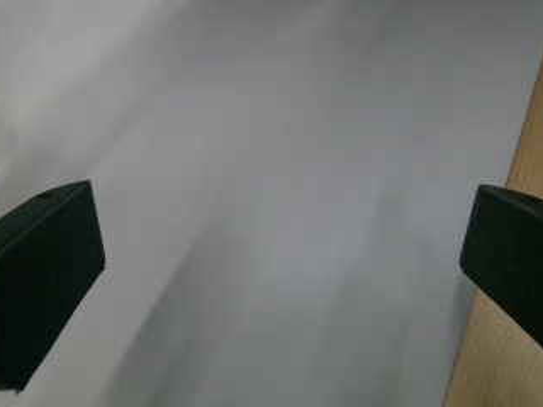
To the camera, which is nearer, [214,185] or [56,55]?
[214,185]

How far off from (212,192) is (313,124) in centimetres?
5.1

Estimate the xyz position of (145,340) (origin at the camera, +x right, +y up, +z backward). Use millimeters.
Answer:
(-40, -43, -113)

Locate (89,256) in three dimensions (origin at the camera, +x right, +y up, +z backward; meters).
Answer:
(-0.041, -0.012, -0.082)

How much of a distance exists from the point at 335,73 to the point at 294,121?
0.034 metres

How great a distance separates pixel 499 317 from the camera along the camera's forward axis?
0.115 meters

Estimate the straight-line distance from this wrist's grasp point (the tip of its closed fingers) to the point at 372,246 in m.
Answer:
0.035

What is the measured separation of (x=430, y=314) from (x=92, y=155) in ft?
0.459

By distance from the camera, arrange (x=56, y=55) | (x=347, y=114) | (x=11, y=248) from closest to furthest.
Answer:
(x=11, y=248)
(x=347, y=114)
(x=56, y=55)

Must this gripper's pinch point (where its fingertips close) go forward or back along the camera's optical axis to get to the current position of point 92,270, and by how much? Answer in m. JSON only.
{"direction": "back", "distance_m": 0.030}

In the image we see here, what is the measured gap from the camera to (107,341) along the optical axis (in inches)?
4.46

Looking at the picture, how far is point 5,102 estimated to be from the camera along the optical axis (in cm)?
16.8

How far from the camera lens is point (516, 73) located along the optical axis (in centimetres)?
16.6

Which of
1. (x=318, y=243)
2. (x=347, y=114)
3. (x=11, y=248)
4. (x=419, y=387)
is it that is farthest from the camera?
(x=347, y=114)

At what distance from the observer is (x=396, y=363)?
0.108 metres

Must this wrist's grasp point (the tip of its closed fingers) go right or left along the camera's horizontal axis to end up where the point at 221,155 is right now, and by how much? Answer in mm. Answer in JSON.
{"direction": "left", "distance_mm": 26}

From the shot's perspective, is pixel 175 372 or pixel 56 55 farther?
pixel 56 55

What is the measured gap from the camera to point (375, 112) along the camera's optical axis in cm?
15.7

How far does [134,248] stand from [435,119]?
0.424 feet

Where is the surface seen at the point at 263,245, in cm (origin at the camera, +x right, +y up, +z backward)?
(-0.3, -1.4, -12.9)

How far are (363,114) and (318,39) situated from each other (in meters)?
0.052

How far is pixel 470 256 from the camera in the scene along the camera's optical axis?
3.56 inches

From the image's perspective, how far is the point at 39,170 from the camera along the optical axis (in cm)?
14.8

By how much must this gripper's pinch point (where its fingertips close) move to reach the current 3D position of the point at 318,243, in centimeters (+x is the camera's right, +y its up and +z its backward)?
(1.1, -1.2, -1.6)

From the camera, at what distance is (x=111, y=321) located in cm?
11.7

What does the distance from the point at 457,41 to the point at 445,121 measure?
52mm
